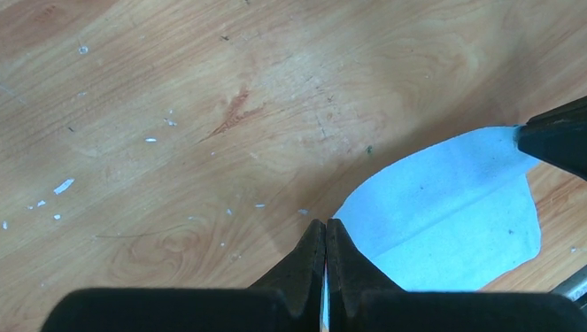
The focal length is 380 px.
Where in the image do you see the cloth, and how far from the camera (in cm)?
[448, 218], 19.9 cm

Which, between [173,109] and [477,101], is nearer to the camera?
[173,109]

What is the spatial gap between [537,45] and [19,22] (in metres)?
0.232

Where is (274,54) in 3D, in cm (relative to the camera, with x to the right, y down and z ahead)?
(-0.8, -4.8, 16.7)

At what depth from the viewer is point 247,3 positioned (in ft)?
0.524

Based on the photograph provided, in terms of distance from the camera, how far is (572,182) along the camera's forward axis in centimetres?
22.0

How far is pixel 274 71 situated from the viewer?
0.552ft

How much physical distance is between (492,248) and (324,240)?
0.482ft

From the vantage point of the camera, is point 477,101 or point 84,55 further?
point 477,101

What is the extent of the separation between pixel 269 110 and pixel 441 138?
0.296 ft

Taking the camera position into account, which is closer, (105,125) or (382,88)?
(105,125)

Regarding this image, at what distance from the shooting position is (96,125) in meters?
0.159

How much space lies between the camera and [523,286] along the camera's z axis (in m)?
0.231

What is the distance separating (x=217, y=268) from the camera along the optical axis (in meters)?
0.184

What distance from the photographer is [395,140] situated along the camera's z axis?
18.8cm

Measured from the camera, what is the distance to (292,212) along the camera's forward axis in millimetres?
185

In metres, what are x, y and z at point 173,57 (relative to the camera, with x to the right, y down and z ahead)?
(-0.048, -0.043, 0.159)

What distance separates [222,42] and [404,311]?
0.149m
